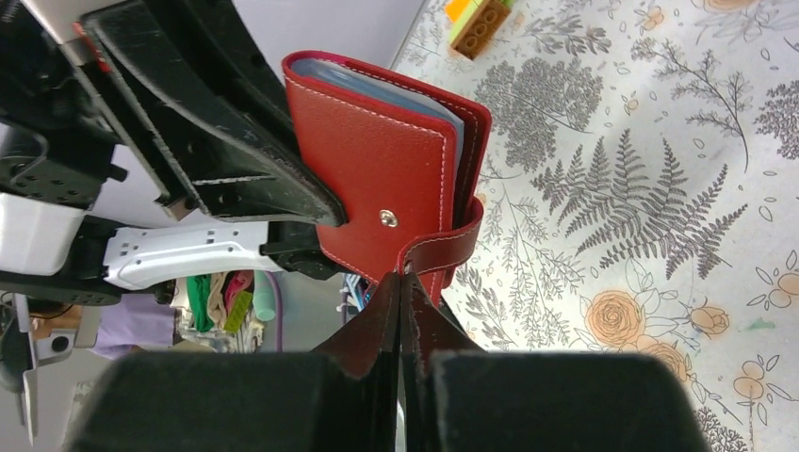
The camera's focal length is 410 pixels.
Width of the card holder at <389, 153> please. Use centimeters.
about 7.7 centimeters
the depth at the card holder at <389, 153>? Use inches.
about 5.5 inches
